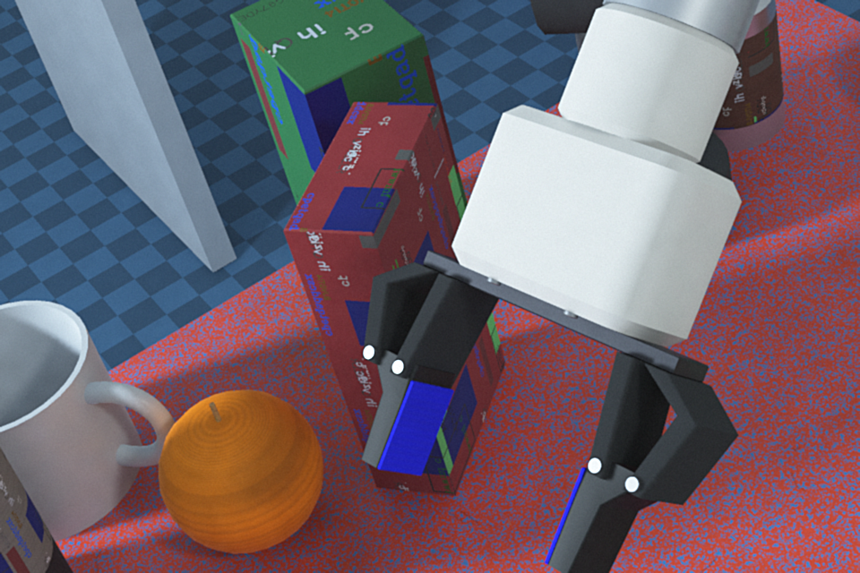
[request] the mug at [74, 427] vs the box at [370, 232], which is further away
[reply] the mug
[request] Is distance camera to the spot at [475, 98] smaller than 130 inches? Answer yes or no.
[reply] yes
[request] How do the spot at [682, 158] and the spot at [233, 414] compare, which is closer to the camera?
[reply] the spot at [682, 158]
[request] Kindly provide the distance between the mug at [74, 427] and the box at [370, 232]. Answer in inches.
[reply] 7.8 inches
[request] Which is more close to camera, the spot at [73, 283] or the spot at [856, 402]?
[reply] the spot at [856, 402]
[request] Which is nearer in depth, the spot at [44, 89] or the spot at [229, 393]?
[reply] the spot at [229, 393]
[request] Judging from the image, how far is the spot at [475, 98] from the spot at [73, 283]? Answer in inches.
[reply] 26.2 inches
